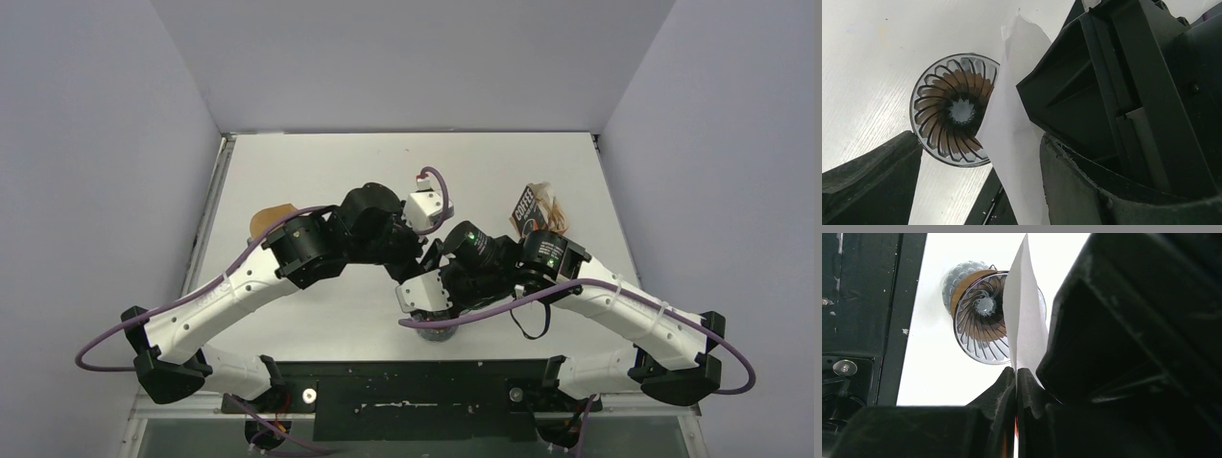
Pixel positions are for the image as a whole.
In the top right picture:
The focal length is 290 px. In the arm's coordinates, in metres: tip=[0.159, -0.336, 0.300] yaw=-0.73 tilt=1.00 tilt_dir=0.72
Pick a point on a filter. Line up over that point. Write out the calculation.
Filter: at (1011, 134)
Spot straight below the gripper: (956, 134)
Offset right in the picture ≈ 0.021 m
Offset up in the picture ≈ 0.001 m
Picture right, in the arm's axes = (cos(yaw), sin(yaw)) = (cos(-0.73), sin(-0.73)) = (0.745, -0.667)
Picture up, in the arm's axes = (-sin(yaw), cos(yaw)) = (0.667, 0.745)
Move = offset right · picture right + offset up · picture up = 0.021 · (0.745, -0.667) + 0.001 · (0.667, 0.745) = (0.016, -0.013) m
Goal = tip + move = (0.159, -0.336) + (0.016, -0.013) = (0.175, -0.349) m
Length of the move = √(0.016² + (-0.013)²) = 0.021 m
Lined up before moving (within 0.02 m)? 0.021 ≥ 0.02, so no
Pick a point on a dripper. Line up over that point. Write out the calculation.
Dripper: at (955, 108)
Spot straight below the gripper: (956, 134)
Offset right in the picture ≈ 0.000 m
Offset up in the picture ≈ 0.032 m
Picture right, in the arm's axes = (cos(yaw), sin(yaw)) = (cos(-0.73), sin(-0.73)) = (0.745, -0.667)
Picture up, in the arm's axes = (-sin(yaw), cos(yaw)) = (0.667, 0.745)
Move = offset right · picture right + offset up · picture up = 0.000 · (0.745, -0.667) + 0.032 · (0.667, 0.745) = (0.021, 0.024) m
Goal = tip + move = (0.159, -0.336) + (0.021, 0.024) = (0.180, -0.312) m
Length of the move = √(0.021² + 0.024²) = 0.032 m
Lined up before moving (within 0.02 m)? 0.032 ≥ 0.02, so no
